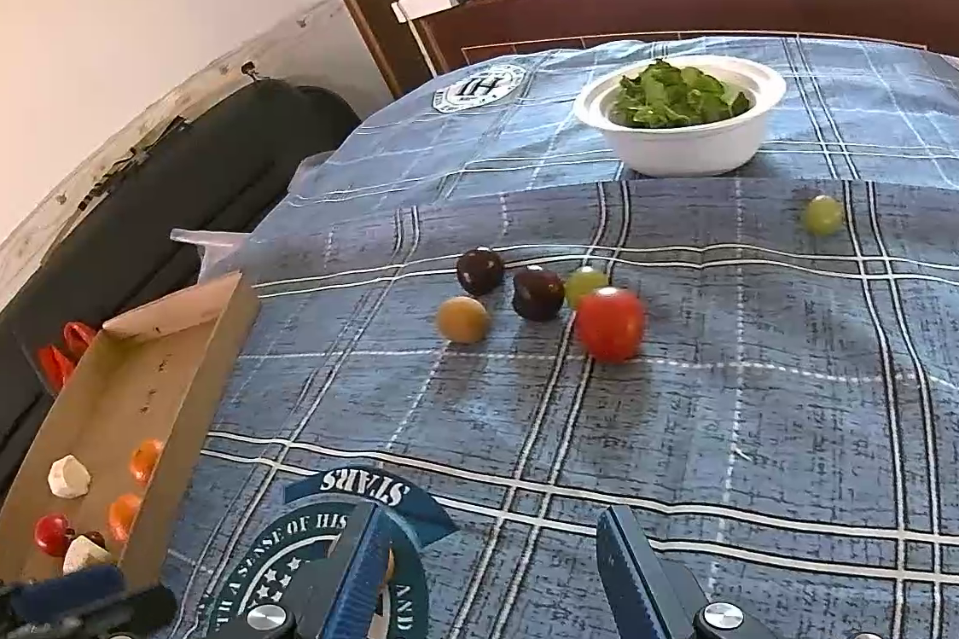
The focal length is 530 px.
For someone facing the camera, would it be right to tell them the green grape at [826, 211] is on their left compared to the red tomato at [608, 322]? yes
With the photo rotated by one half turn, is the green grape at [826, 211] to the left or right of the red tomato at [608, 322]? left
